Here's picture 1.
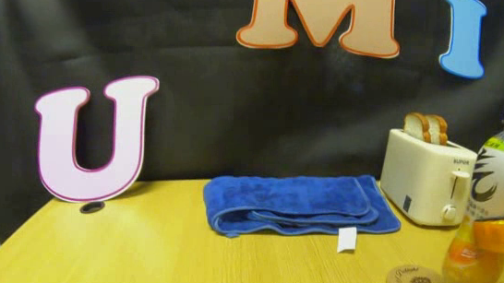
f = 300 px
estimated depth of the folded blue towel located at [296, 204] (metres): 0.483
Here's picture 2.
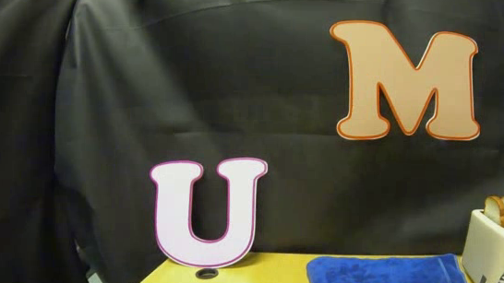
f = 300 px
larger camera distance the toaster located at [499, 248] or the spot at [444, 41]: spot at [444, 41]
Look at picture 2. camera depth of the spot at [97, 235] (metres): 0.750
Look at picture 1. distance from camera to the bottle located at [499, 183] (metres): 0.185
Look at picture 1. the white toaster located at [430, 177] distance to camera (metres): 0.416
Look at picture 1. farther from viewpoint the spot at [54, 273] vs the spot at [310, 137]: spot at [310, 137]
